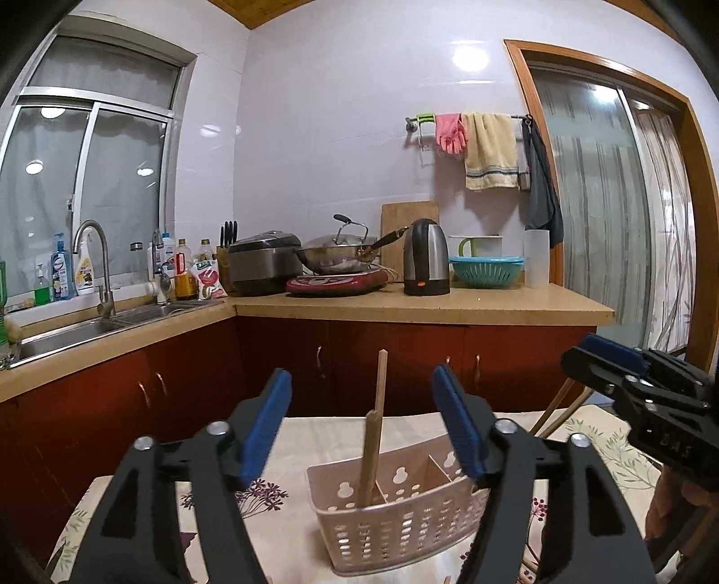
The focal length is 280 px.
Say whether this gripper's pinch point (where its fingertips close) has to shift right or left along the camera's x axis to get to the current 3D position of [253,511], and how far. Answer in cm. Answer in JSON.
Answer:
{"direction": "left", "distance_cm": 14.9}

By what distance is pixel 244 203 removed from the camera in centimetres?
146.8

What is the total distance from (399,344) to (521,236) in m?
0.77

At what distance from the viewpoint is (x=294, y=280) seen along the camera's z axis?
3.083ft

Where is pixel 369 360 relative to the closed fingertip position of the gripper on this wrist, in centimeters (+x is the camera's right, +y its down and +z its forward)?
(2.0, 12.2, 59.5)

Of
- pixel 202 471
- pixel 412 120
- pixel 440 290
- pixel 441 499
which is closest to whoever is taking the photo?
pixel 202 471

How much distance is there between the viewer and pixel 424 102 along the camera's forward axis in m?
1.03

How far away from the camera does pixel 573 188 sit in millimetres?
1057

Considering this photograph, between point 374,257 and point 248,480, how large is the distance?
3.149ft

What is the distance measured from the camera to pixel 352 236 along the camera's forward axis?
91.4 centimetres

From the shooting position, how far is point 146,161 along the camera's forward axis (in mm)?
1018

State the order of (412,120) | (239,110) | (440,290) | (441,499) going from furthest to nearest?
(239,110) → (412,120) → (440,290) → (441,499)

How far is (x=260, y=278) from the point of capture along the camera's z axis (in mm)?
975

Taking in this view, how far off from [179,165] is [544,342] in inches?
67.50

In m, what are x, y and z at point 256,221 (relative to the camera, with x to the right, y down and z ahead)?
(-0.598, -0.462, 1.450)

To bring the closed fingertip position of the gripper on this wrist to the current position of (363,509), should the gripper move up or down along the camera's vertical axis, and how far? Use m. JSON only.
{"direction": "down", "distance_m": 0.121}

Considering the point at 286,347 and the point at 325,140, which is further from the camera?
the point at 325,140

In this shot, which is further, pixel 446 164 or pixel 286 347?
pixel 446 164

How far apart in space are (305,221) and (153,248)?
2.542 ft

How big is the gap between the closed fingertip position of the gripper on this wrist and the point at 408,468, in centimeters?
18.1

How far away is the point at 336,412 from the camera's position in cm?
79.6

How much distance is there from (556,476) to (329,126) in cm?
151.8

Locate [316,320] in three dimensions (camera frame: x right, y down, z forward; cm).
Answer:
(-12.7, 5.0, 76.7)

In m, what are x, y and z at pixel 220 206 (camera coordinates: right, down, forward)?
(-0.830, -0.562, 1.401)

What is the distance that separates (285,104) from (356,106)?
0.47 m

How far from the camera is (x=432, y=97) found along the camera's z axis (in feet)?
3.32
